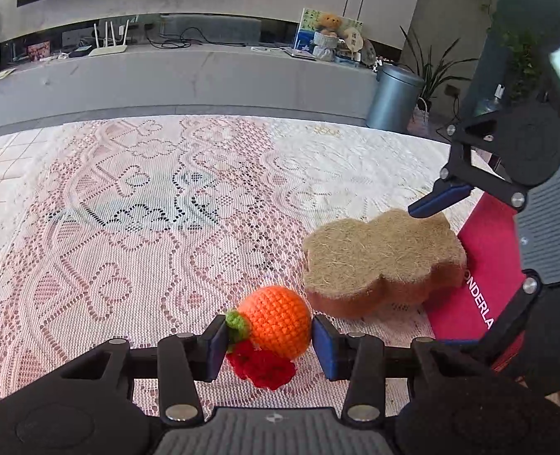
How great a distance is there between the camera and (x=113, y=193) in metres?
0.278

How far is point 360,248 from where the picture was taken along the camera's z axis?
0.214 m

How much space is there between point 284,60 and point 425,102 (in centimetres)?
97.5

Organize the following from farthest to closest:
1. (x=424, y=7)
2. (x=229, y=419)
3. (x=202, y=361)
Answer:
(x=424, y=7) > (x=202, y=361) > (x=229, y=419)

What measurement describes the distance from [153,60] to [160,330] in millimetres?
1486

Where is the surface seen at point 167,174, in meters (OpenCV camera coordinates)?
(-0.119, -0.057, 0.312)

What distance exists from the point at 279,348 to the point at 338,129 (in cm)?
42.9

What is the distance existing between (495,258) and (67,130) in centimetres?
52.7

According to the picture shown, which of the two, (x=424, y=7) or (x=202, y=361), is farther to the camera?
(x=424, y=7)

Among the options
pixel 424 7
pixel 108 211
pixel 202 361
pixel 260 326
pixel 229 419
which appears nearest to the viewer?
pixel 229 419

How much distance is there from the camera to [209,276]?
0.753ft

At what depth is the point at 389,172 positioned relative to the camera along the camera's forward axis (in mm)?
408

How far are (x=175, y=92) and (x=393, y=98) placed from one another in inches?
44.63

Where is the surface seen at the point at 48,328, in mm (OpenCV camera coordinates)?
(-163, 68, 164)

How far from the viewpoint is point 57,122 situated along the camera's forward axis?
122.3 centimetres

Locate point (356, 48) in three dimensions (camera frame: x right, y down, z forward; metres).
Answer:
(0.450, -1.062, 1.573)

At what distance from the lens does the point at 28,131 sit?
35.3cm

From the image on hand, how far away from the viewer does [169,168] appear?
32.0 centimetres

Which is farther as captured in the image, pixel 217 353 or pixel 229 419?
pixel 217 353

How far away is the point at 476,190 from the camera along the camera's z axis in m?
0.450

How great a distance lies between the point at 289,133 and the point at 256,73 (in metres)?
1.202

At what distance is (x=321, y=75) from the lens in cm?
151.9

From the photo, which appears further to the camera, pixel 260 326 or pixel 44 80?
pixel 44 80
